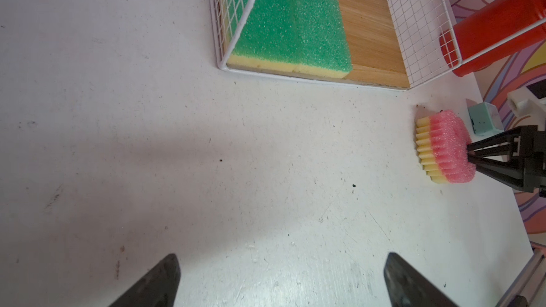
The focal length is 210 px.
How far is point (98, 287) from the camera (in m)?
0.12
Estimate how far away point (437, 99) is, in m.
0.39
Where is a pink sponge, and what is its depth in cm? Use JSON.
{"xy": [443, 136], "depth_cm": 30.3}
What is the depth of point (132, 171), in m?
0.14
